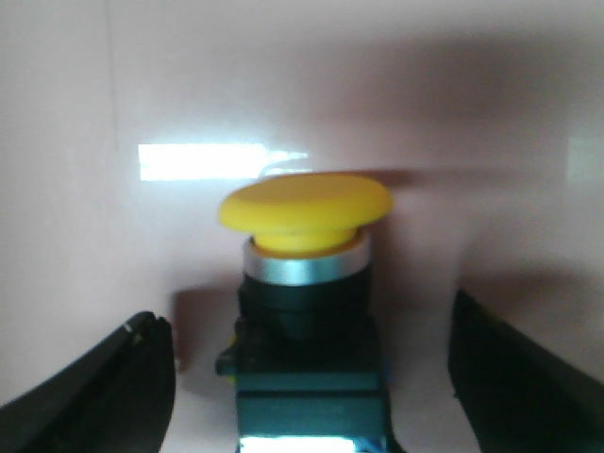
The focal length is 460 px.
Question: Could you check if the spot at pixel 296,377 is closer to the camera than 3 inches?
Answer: no

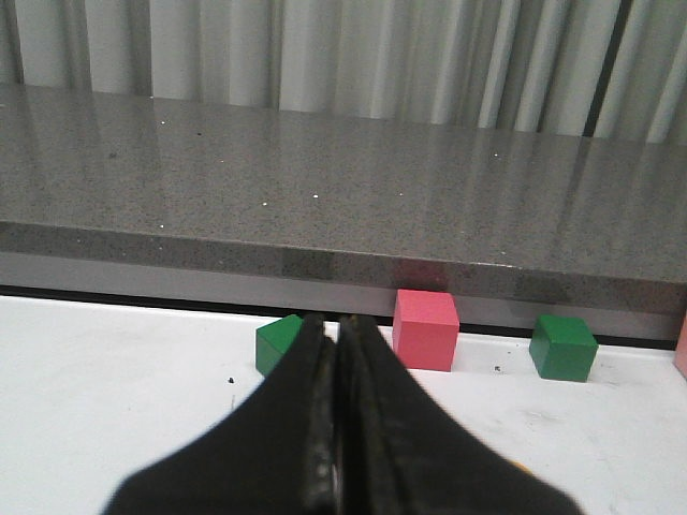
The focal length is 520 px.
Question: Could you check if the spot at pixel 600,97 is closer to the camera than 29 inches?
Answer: no

